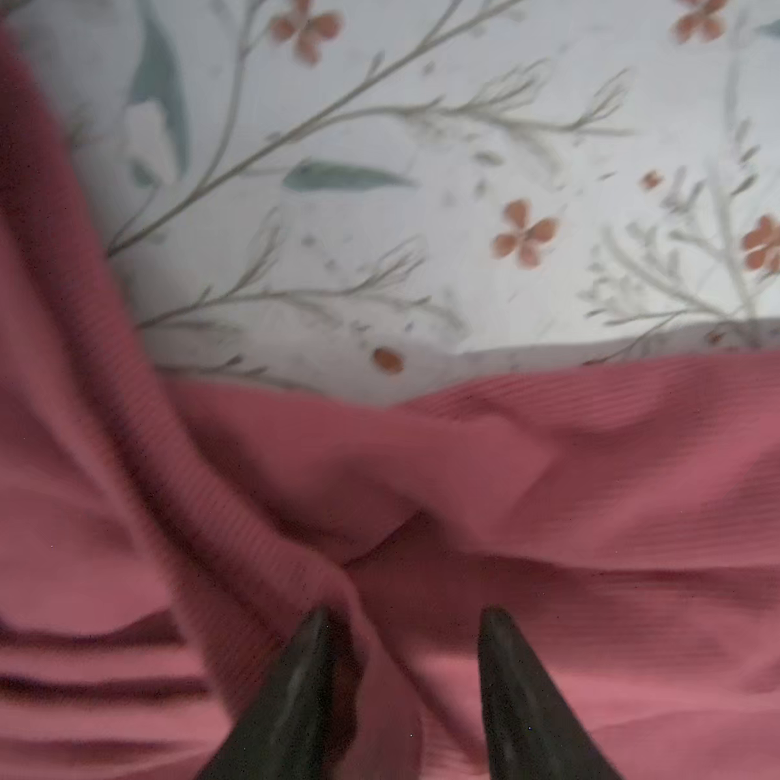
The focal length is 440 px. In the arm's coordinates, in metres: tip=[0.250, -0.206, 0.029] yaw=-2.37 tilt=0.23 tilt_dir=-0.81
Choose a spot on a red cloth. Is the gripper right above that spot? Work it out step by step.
Red cloth: pixel (770, 542)
Going straight down, the gripper lands at: (406, 598)
Gap right in the picture ≈ 0.084 m
Gap up in the picture ≈ 0.016 m
Picture right, in the arm's axes = (cos(yaw), sin(yaw)) = (cos(-2.37), sin(-2.37)) = (-0.717, -0.697)
Picture up, in the arm's axes = (-sin(yaw), cos(yaw)) = (0.697, -0.717)
Move = gap right · picture right + gap up · picture up = 0.084 · (-0.717, -0.697) + 0.016 · (0.697, -0.717) = (-0.049, -0.070) m
Goal = tip + move = (0.250, -0.206) + (-0.049, -0.070) = (0.201, -0.276) m
Distance to move = √((-0.049)² + (-0.070)²) = 0.085 m
Lined up (within 0.02 m)? 0.085 ≥ 0.02, so no
